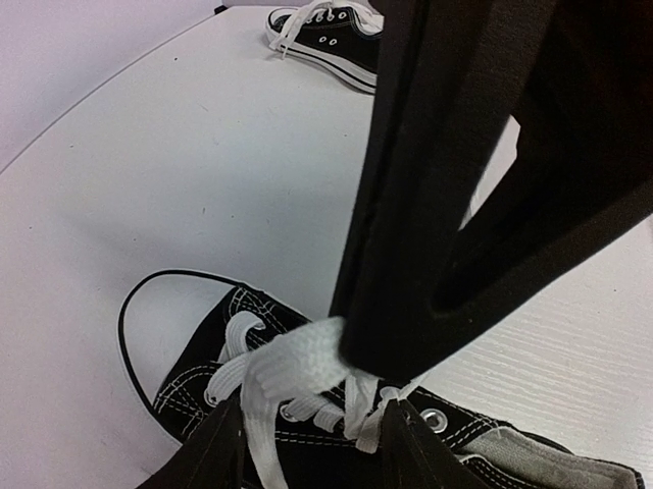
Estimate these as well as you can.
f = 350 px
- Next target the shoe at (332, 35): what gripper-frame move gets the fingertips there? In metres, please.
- right: 0.015 metres, then up: 0.145 metres, then forward: 0.347 metres
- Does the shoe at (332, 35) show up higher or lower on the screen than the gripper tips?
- higher
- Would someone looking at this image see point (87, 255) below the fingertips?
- no
